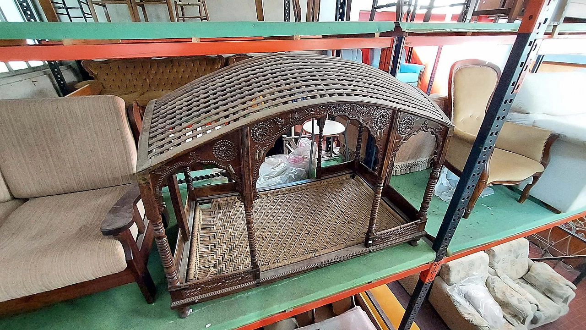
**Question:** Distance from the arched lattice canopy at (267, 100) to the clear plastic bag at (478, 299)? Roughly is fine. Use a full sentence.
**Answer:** The distance of the clear plastic bag at (478, 299) from the arched lattice canopy at (267, 100) is about 249 cm.

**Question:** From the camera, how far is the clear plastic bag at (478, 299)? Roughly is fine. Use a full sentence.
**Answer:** The distance from the camera to the clear plastic bag at (478, 299) is 242 cm.

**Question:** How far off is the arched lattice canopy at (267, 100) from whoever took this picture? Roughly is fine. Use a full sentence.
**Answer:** The z-distance from the camera to the arched lattice canopy at (267, 100) is 103 cm.

